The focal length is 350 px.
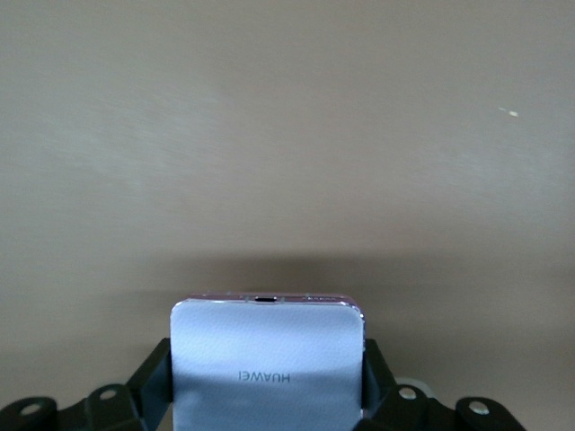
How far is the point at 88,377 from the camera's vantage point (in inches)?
7.26

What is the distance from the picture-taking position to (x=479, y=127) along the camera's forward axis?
0.219 meters

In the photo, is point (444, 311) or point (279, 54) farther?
point (444, 311)

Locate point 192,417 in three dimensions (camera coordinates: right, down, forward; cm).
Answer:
(-3.7, 7.6, 13.2)

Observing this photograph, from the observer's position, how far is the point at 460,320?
8.64 inches

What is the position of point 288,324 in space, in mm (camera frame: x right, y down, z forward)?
(-1, 39, 130)

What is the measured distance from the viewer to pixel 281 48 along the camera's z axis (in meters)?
0.198

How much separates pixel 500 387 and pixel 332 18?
25.2 centimetres

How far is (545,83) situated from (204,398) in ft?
0.886

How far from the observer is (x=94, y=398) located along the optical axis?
10.6 centimetres

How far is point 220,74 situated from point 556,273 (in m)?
0.244

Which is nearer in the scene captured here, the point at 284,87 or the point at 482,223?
the point at 284,87

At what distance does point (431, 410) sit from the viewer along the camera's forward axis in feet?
0.342

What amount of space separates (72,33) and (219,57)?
7.6 centimetres

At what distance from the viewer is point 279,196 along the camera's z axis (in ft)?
0.657

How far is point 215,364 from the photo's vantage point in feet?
0.428

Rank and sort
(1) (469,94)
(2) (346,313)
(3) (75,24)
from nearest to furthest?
(2) (346,313)
(3) (75,24)
(1) (469,94)
